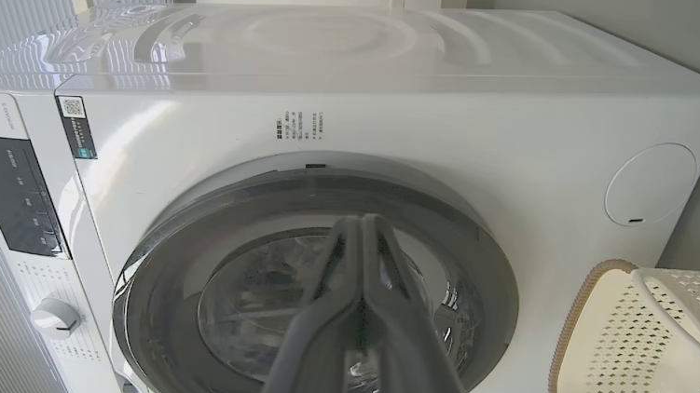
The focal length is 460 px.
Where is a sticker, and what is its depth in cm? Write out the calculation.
Location: (72, 111)
Edge pixels: (68, 96), (85, 158)
Apparent size = √((85 - 68)² + (158 - 96)²) = 64 px
Actual size ≈ 5.8 cm
Depth = focal length × actual size / apparent size = 460 × 5.8 / 64 = 41.7 cm
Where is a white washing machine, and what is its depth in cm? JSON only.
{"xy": [175, 131], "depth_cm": 41.1}
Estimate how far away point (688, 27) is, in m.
0.522
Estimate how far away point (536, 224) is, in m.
0.475
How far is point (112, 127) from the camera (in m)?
0.404
